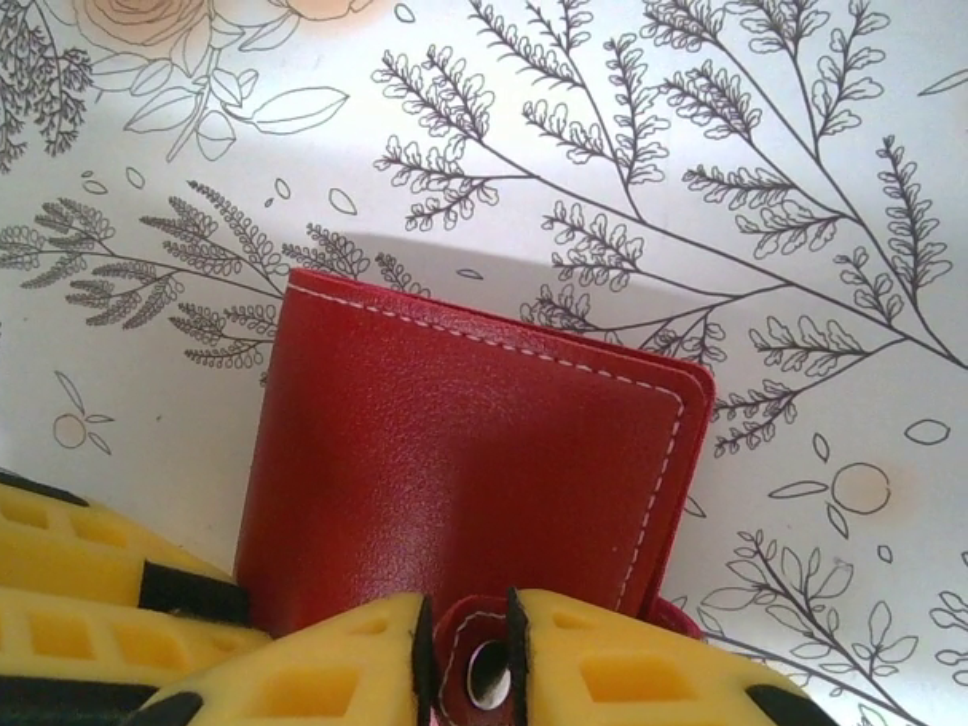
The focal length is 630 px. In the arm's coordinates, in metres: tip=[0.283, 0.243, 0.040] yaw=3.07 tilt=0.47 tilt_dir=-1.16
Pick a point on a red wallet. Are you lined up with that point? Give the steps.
Red wallet: pixel (460, 455)
Spot straight below the gripper: (472, 615)
Offset right in the image: about -0.003 m
Offset up in the image: about 0.024 m
Image right, in the arm's axes = (cos(yaw), sin(yaw)) = (cos(3.07), sin(3.07)) = (-0.997, 0.072)
Image up, in the arm's axes = (-sin(yaw), cos(yaw)) = (-0.072, -0.997)
Move = offset right * image right + offset up * image up = -0.003 * (-0.997, 0.072) + 0.024 * (-0.072, -0.997) = (0.001, -0.024) m
Target = tip + move = (0.283, 0.243) + (0.001, -0.024) = (0.284, 0.219) m
Length of the move = sqrt(0.001^2 + (-0.024)^2) = 0.024 m
Lined up (within 0.02 m)? 0.024 >= 0.02, so no
